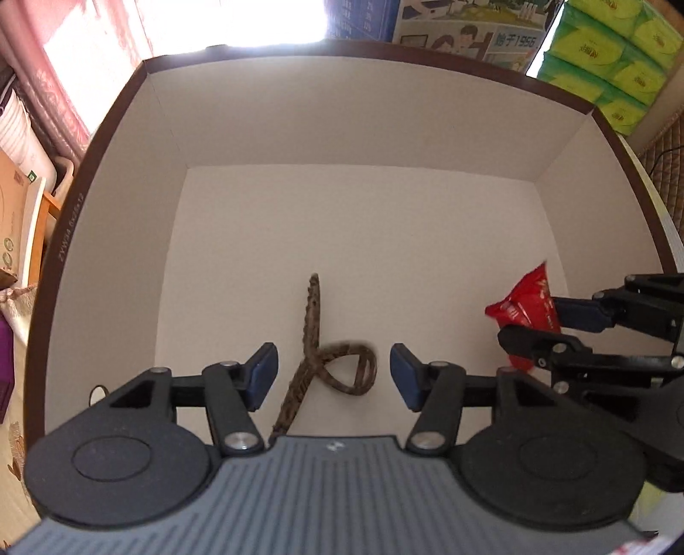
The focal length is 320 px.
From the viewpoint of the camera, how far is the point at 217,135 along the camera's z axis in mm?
224

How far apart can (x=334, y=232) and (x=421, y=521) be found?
205 millimetres

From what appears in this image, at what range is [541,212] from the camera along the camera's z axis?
0.27 m

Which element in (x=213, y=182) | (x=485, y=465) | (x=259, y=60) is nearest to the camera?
(x=485, y=465)

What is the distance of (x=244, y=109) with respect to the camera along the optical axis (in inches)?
8.05

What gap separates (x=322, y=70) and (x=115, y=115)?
0.13 m

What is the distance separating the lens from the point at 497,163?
25.9cm

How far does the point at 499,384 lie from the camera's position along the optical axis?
81 mm

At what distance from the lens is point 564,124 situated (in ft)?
0.68

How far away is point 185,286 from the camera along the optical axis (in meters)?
0.20

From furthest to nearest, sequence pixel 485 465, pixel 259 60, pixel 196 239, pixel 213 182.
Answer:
pixel 213 182 > pixel 196 239 > pixel 259 60 > pixel 485 465

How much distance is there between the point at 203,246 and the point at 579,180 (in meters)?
0.33

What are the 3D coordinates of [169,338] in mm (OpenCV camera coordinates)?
(-108, 44, 187)

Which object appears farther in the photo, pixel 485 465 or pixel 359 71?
pixel 359 71

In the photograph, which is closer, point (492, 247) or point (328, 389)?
point (328, 389)

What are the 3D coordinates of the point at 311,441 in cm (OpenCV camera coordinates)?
(-0.5, 3.6, 6.1)

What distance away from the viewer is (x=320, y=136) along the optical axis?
23.5cm

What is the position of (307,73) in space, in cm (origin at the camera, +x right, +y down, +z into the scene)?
(-1.8, -13.2, 18.2)

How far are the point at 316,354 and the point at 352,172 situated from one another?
154 millimetres

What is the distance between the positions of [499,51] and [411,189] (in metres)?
0.18

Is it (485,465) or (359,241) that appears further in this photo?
(359,241)

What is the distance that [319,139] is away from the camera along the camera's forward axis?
238mm
